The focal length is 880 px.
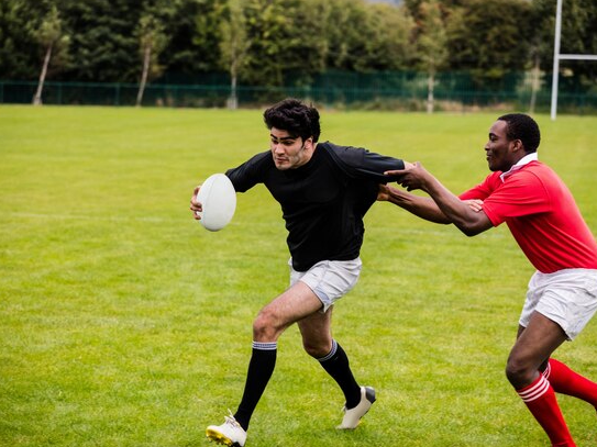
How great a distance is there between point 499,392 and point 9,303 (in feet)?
18.0

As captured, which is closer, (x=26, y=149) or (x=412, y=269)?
(x=412, y=269)

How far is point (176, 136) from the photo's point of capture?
3493cm

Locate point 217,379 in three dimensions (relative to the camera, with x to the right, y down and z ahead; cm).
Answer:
(-70, 133, 752)

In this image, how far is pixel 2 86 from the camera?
6318cm

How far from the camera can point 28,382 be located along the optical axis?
725 cm

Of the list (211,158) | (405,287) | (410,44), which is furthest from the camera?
(410,44)

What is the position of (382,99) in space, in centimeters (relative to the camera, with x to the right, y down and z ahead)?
(649, -965, 6828)

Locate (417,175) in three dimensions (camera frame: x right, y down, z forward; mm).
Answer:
(755, -308, 5590)

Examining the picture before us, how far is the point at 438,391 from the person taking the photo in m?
7.39

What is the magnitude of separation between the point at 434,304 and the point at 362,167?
4870 millimetres

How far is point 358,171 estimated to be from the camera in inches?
230

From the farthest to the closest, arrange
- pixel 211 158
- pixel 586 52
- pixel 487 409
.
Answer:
pixel 586 52 > pixel 211 158 > pixel 487 409

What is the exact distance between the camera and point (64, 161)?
972 inches

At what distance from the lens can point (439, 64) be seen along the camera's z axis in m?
70.7

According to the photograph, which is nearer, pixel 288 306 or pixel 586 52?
pixel 288 306

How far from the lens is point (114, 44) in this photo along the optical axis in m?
71.5

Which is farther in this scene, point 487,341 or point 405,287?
point 405,287

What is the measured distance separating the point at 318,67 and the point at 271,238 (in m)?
61.7

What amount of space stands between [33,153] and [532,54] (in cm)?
4379

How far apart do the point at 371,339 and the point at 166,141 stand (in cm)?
2480

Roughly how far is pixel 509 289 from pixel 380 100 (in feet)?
190

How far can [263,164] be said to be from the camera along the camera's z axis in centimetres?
613
